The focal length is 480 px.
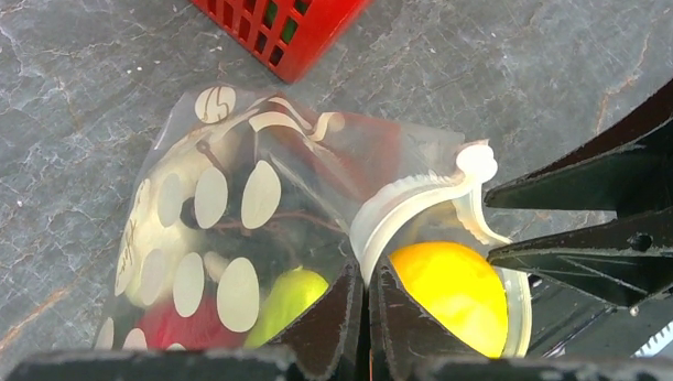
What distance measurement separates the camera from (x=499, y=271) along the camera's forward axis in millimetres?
242

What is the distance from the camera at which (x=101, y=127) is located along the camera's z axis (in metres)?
0.35

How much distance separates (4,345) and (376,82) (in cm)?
32.5

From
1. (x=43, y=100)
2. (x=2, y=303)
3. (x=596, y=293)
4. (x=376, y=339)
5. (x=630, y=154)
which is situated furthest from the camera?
(x=43, y=100)

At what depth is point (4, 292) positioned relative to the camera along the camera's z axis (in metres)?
0.32

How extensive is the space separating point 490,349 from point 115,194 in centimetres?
26.8

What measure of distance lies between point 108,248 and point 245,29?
0.18 meters

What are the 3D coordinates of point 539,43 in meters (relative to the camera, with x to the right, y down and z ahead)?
(0.206, -0.149, 0.471)

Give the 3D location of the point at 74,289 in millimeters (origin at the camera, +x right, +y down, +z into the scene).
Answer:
(-173, 66, 326)

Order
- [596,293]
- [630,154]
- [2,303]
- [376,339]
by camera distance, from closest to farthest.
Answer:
[376,339] → [630,154] → [596,293] → [2,303]

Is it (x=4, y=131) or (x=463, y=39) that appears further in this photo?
(x=463, y=39)

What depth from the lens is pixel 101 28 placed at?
361 millimetres

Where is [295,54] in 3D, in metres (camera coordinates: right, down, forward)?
(-0.027, -0.091, 0.325)

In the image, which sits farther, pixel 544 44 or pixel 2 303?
pixel 544 44

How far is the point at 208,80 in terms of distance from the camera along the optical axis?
0.37 meters

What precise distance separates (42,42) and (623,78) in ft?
1.76

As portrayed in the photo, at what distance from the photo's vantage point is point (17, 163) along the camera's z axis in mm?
331

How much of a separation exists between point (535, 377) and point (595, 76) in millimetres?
539

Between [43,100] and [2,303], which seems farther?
[43,100]

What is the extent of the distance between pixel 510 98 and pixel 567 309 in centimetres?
20.7

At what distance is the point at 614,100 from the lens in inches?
19.13

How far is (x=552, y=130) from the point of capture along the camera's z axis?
0.46m

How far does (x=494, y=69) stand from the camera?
17.69 inches
